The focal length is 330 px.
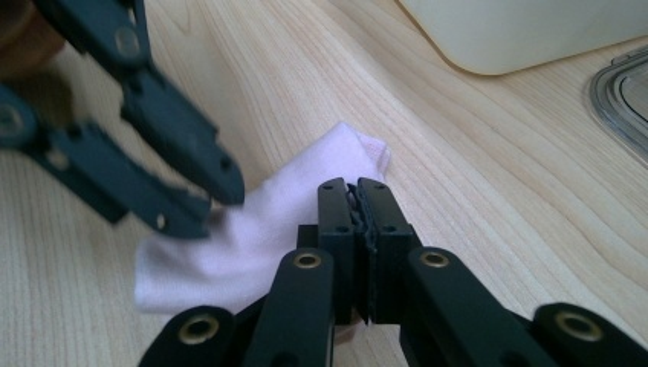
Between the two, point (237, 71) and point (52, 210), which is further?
point (237, 71)

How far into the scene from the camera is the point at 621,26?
0.577 ft

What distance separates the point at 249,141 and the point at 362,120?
54mm

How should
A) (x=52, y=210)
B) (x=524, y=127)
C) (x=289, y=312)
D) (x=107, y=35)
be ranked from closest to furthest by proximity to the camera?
(x=289, y=312), (x=107, y=35), (x=52, y=210), (x=524, y=127)

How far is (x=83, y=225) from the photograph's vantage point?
127 millimetres

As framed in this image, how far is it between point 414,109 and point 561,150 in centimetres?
7.1

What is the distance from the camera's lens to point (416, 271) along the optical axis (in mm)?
64

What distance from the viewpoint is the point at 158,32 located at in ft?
0.610

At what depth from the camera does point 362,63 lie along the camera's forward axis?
0.180 metres

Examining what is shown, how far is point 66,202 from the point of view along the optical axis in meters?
0.131

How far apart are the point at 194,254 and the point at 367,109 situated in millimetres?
105

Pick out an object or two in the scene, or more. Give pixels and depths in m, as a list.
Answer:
- cloth [252, 230]: 0.103 m

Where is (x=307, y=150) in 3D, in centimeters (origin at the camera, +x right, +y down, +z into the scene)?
(-0.6, -1.2, 12.3)

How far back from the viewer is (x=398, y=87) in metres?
0.172

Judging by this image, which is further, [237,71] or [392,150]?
[237,71]

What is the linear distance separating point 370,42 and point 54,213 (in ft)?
0.566

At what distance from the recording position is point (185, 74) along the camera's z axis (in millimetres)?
170

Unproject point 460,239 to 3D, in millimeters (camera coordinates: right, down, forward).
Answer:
(54, 22, 131)
